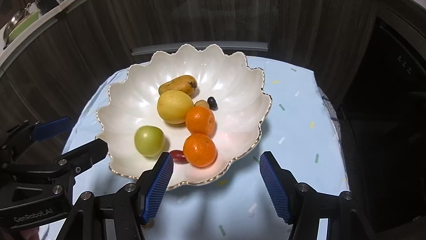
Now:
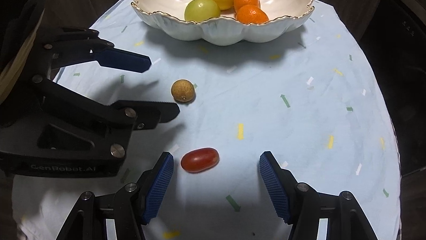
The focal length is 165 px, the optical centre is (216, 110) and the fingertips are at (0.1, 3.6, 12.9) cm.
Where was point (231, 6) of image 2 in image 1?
[186, 121]
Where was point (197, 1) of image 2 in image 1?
[142, 131]
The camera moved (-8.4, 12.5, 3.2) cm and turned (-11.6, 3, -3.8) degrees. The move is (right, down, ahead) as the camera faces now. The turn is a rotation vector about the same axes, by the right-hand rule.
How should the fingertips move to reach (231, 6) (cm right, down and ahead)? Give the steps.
Match in image 1: (186, 121)
Lens distortion: too large to triangulate
Estimated depth ≈ 22.1 cm
Right of the camera ≈ 2.5 cm
Down from the camera ≈ -16.4 cm
From the fingertips = (right, down, depth) - fingertips = (2.5, -16.4, 22.1) - (0.1, 3.6, 12.9) = (2.4, -20.0, 9.2) cm
Would the fingertips close on that exact spot? no
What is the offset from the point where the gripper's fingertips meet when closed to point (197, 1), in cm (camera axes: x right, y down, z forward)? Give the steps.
Match in image 1: (142, 131)
Lens distortion: too large to triangulate
Estimated depth ≈ 17.6 cm
Right of the camera ≈ -2.4 cm
Down from the camera ≈ -13.9 cm
From the fingertips = (right, down, depth) - fingertips = (-2.4, -13.9, 17.6) - (0.1, 3.6, 12.9) = (-2.5, -17.5, 4.7) cm
Would the fingertips close on that exact spot? no
